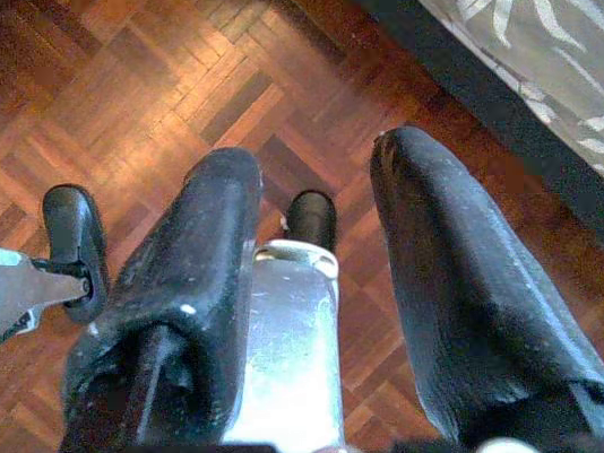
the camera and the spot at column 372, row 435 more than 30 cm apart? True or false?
true
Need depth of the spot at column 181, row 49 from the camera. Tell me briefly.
63.3 cm from the camera.
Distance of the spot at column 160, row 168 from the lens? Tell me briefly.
Depth: 65.0 cm.
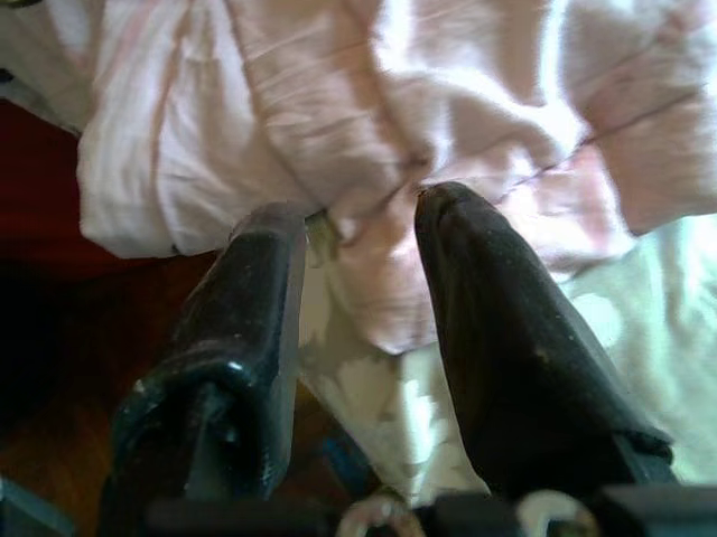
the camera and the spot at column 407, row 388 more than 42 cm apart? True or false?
false
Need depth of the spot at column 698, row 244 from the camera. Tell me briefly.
18.2 cm from the camera.
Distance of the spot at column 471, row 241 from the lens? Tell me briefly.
Depth: 7.1 cm.
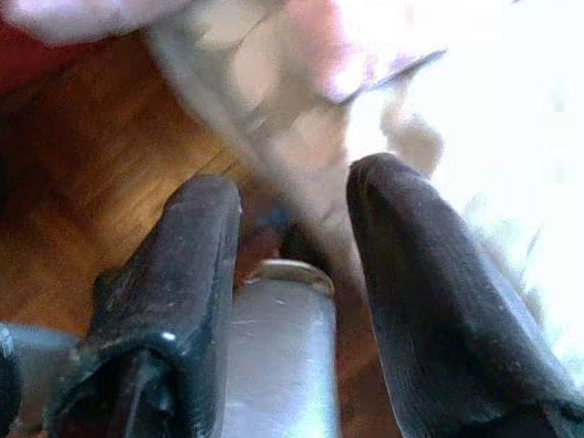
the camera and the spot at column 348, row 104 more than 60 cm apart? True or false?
false
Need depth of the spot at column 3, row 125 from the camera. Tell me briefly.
75.2 cm from the camera.
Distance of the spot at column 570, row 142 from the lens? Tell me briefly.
Depth: 22.0 cm.
